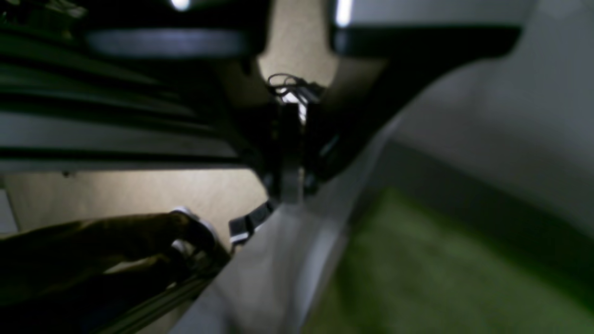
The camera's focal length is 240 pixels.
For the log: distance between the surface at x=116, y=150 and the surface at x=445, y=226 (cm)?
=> approx. 20.3 centimeters
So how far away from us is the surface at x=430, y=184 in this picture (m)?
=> approx. 0.141 meters
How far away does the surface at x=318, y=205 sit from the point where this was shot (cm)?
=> approx. 16.8 centimeters
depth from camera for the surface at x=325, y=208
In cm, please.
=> approx. 16.5 centimeters
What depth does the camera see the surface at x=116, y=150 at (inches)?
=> approx. 6.2 inches
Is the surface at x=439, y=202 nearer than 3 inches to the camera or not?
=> no
